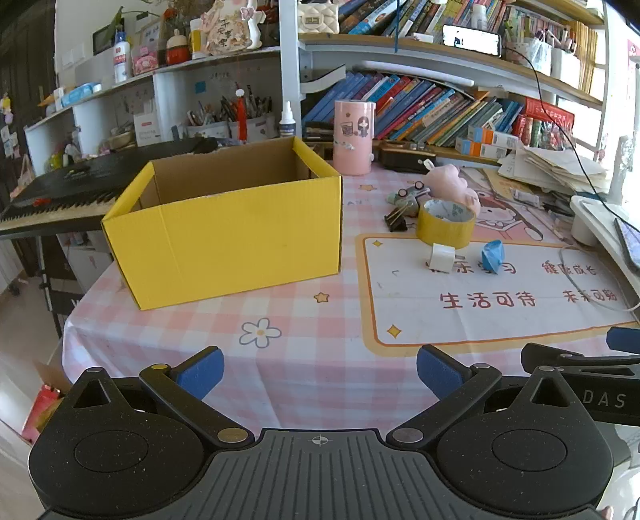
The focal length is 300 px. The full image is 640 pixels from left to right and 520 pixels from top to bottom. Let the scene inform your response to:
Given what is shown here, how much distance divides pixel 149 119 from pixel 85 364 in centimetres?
78.0

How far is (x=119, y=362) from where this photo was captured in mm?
293

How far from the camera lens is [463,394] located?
0.075 m

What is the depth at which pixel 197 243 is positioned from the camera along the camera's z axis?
10.45 inches

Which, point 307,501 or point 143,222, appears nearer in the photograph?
point 307,501

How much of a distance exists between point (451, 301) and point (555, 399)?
24.8 cm

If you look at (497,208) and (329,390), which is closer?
(329,390)

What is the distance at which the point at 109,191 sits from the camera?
589 mm

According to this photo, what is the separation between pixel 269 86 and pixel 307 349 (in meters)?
0.907

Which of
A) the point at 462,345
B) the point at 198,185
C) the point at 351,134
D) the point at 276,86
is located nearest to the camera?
the point at 462,345

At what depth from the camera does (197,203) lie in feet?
0.797

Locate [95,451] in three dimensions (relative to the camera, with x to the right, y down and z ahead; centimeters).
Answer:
(-5.1, 4.0, 4.4)

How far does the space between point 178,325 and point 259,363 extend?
3.89 inches

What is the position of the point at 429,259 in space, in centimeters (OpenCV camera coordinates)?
(13.2, -2.1, 35.1)

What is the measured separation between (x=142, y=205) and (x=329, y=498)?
0.394 meters

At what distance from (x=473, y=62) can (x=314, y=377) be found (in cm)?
86.1

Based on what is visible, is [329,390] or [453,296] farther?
[453,296]

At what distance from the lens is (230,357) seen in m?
0.252

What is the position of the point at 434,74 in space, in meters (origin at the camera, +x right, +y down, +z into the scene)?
(0.286, -0.512, 0.596)

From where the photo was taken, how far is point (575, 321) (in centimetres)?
26.7

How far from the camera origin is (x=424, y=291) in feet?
1.045

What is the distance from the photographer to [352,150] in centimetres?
57.6

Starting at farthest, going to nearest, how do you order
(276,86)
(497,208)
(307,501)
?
(276,86) → (497,208) → (307,501)
